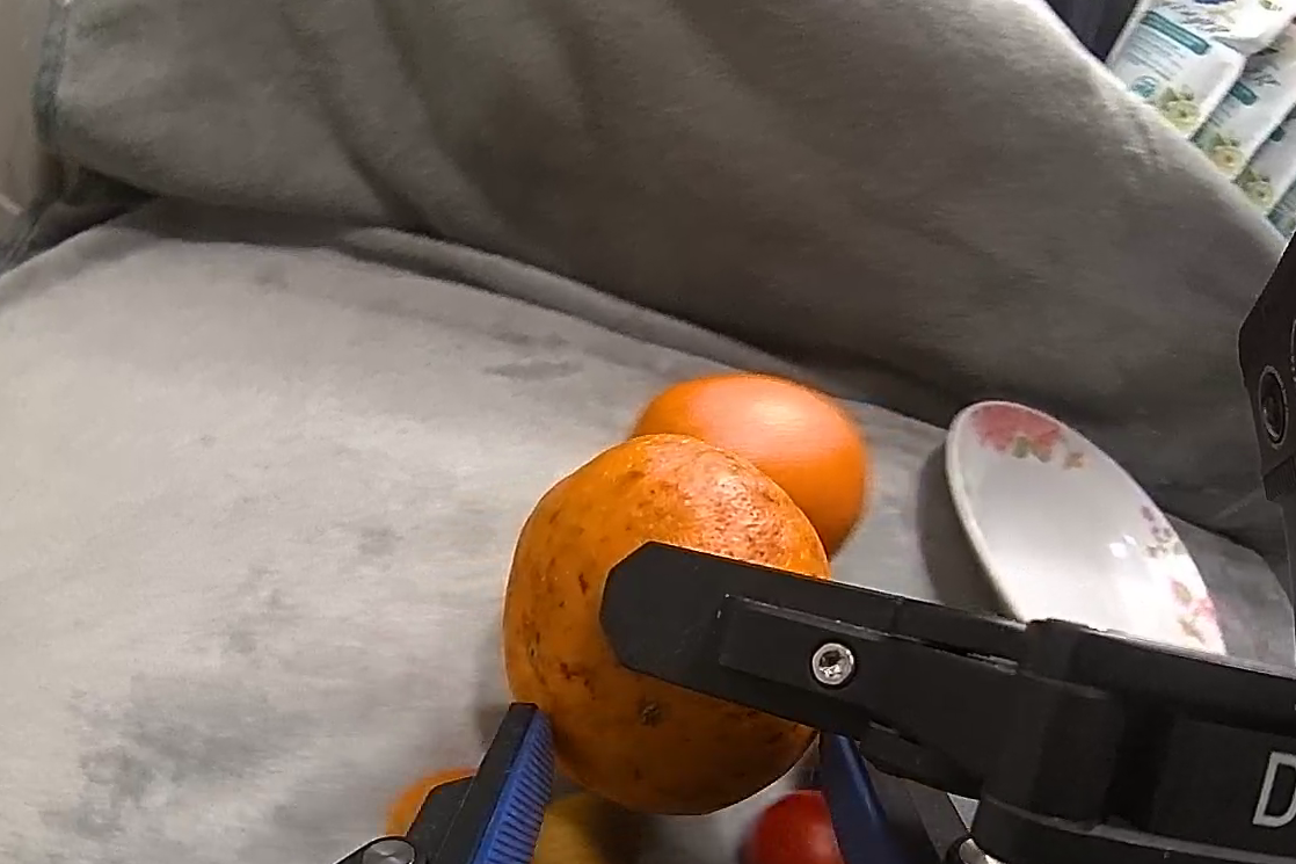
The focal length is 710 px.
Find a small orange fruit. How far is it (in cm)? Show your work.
Location: (794, 432)
Opposite edges: (680, 384), (864, 496)
Size in pixels = sqrt((864 - 680)**2 + (496 - 384)**2) = 215 px
True size ~ 6.1 cm
Distance from the camera = focal length * true size / size in pixels = 710 * 6.1 / 215 = 20.1 cm
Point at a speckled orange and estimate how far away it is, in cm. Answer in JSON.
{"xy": [653, 746], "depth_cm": 11.1}
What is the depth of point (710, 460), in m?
0.121
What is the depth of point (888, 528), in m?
0.270
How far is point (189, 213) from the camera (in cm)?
22.3
